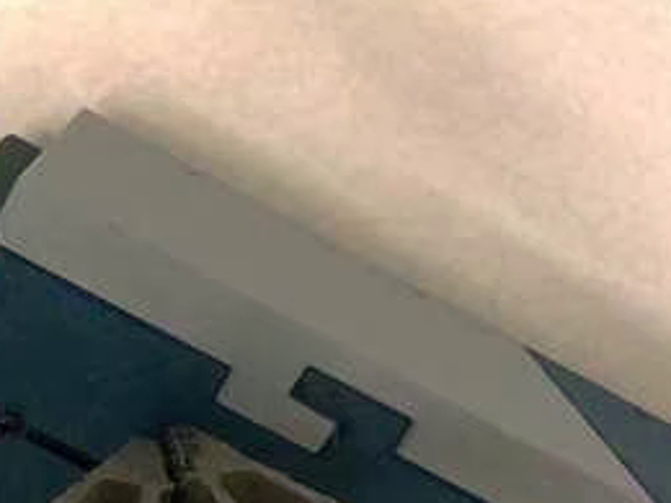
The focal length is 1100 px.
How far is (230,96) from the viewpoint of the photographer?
0.761ft

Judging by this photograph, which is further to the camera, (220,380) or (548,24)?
(548,24)

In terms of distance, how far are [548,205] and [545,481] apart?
0.319ft

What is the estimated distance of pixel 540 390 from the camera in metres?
0.203

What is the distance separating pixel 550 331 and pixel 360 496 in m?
0.106

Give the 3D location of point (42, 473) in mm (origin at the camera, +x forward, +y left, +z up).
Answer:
(149, 41, -31)

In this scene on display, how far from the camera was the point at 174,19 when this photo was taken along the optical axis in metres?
0.227

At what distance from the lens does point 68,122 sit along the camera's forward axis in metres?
0.209

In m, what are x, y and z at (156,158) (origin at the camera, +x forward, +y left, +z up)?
(0.217, 0.036, 0.018)

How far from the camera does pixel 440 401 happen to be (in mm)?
154

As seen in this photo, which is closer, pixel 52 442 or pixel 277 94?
pixel 52 442

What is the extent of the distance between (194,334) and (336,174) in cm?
9.7

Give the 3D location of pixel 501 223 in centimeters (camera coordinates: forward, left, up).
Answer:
(24.5, -3.3, 0.6)

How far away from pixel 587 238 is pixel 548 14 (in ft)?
0.156

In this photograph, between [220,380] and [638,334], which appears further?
[638,334]

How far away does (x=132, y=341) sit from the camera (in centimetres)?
14.6

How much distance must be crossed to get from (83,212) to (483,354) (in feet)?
0.298

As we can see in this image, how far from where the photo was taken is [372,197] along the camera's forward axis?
241mm

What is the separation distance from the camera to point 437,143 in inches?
9.43

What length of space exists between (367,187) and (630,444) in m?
0.075

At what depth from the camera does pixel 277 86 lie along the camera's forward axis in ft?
0.764
